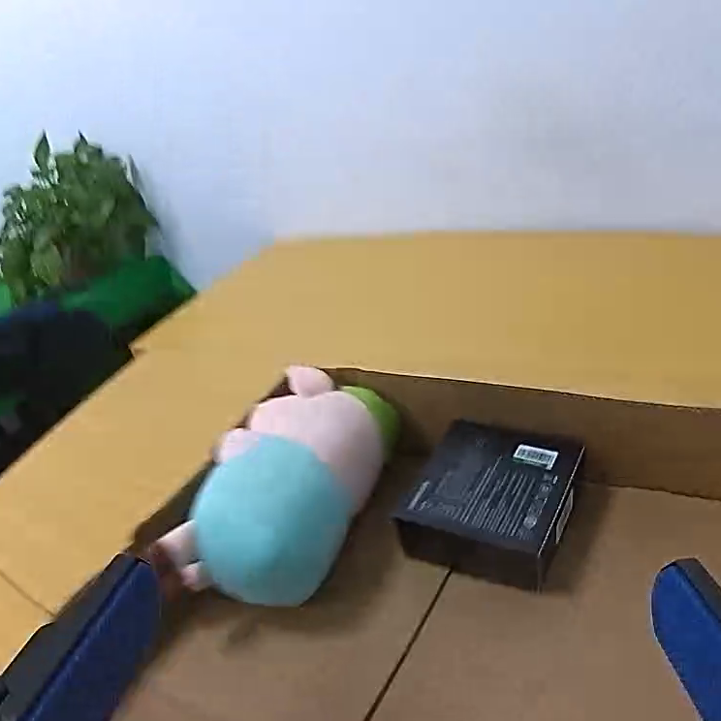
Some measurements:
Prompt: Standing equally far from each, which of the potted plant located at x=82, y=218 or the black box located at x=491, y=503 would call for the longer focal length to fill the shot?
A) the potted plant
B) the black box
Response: B

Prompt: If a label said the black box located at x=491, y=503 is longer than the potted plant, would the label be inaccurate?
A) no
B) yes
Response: B

